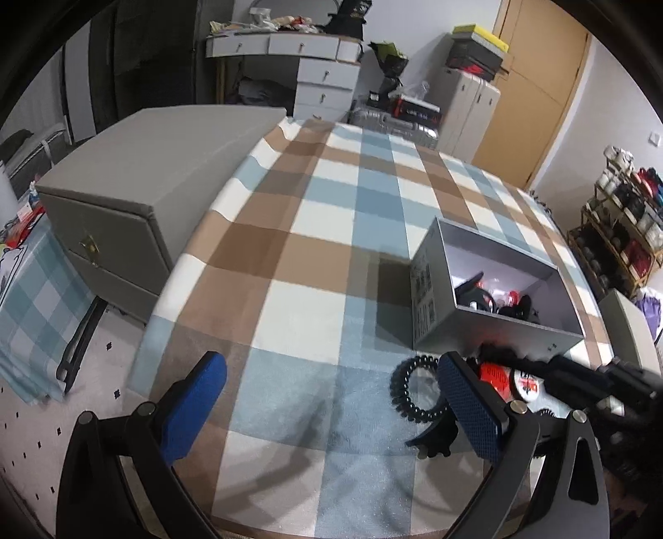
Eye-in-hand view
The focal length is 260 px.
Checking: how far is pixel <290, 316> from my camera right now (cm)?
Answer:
Around 19.3 centimeters.
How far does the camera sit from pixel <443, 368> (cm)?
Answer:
It's about 10.2 centimeters away.
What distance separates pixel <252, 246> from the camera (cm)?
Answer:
It's 23.0 centimeters away.
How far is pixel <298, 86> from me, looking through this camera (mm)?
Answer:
It's about 1141 millimeters away.
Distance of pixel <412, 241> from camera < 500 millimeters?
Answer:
Yes.
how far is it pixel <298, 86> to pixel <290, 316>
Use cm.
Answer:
150.6 centimeters or so.
